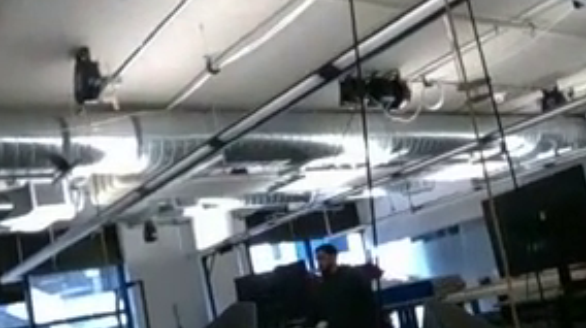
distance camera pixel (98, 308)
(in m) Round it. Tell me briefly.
Somewhere near 5.3 m.

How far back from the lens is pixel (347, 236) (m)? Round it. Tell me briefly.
Estimated at 5.6 m.

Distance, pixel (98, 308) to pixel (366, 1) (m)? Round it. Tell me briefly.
Just about 3.2 m.

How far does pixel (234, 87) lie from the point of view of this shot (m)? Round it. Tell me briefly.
Roughly 5.2 m.

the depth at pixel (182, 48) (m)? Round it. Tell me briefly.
4.5 m from the camera.

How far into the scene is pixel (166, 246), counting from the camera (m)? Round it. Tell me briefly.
Pixel (166, 246) sits about 5.6 m away.

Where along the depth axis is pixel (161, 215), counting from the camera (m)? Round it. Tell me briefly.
Its depth is about 5.7 m.

